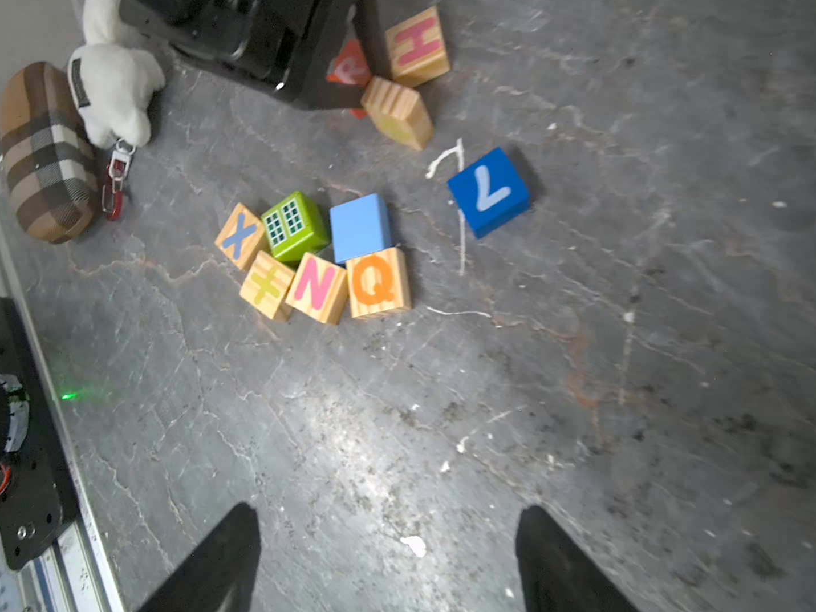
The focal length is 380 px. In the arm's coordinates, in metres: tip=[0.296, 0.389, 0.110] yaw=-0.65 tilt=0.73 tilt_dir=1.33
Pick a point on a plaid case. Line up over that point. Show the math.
Plaid case: pixel (43, 155)
Where the gripper would land: (463, 454)
Offset right in the picture ≈ -0.305 m
Offset up in the picture ≈ 0.186 m
Picture right, in the arm's axes = (cos(yaw), sin(yaw)) = (cos(-0.65), sin(-0.65)) = (0.796, -0.605)
Picture up, in the arm's axes = (-sin(yaw), cos(yaw)) = (0.605, 0.796)
Move = offset right × picture right + offset up × picture up = -0.305 × (0.796, -0.605) + 0.186 × (0.605, 0.796) = (-0.130, 0.333) m
Goal = tip + move = (0.296, 0.389) + (-0.130, 0.333) = (0.166, 0.722) m
Length of the move = √((-0.130)² + 0.333²) = 0.357 m
Lined up before the move (within 0.02 m)? 0.357 ≥ 0.02, so no
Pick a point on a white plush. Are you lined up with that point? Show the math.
White plush: pixel (114, 84)
Where the gripper would land: (463, 454)
Offset right in the picture ≈ -0.234 m
Offset up in the picture ≈ 0.223 m
Picture right, in the arm's axes = (cos(yaw), sin(yaw)) = (cos(-0.65), sin(-0.65)) = (0.796, -0.605)
Picture up, in the arm's axes = (-sin(yaw), cos(yaw)) = (0.605, 0.796)
Move = offset right × picture right + offset up × picture up = -0.234 × (0.796, -0.605) + 0.223 × (0.605, 0.796) = (-0.051, 0.319) m
Goal = tip + move = (0.296, 0.389) + (-0.051, 0.319) = (0.245, 0.708) m
Length of the move = √((-0.051)² + 0.319²) = 0.323 m
Lined up (within 0.02 m)? 0.323 ≥ 0.02, so no
